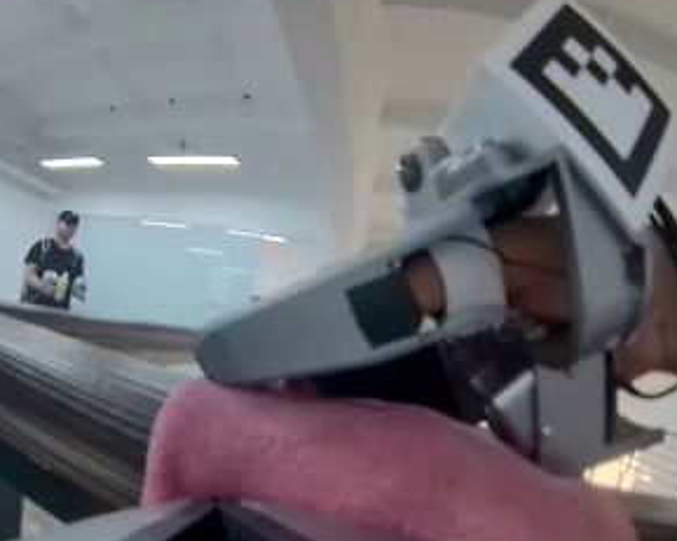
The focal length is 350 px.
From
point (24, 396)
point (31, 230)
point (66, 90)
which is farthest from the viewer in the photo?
point (31, 230)

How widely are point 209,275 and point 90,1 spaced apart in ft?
11.600

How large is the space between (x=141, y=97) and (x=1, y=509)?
4971 millimetres

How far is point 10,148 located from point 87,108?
1525 millimetres

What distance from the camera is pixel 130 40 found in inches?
116.74

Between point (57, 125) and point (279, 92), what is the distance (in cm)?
353.1

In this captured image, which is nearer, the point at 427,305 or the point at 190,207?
the point at 427,305

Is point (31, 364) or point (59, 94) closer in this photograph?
point (31, 364)

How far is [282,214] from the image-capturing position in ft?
16.674

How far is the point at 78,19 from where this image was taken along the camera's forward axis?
253.7 cm

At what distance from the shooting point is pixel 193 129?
432.1 centimetres

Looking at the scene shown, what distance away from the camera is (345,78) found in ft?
4.785

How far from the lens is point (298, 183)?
5075 millimetres

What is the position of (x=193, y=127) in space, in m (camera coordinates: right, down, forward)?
(-1.765, -1.926, 4.284)

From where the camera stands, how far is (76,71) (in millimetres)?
3232

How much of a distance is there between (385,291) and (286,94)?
169.62 inches

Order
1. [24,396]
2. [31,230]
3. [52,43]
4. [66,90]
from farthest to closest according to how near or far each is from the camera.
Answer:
[31,230]
[66,90]
[52,43]
[24,396]

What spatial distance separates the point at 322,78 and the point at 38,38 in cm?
361.2

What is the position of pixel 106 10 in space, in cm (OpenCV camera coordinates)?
(-190.2, -257.1, 253.3)

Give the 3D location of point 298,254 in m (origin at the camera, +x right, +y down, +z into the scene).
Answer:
(-0.530, -0.230, 4.918)

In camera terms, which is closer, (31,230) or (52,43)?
(52,43)

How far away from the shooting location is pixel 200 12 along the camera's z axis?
276.0 cm

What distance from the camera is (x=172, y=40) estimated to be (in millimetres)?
3045
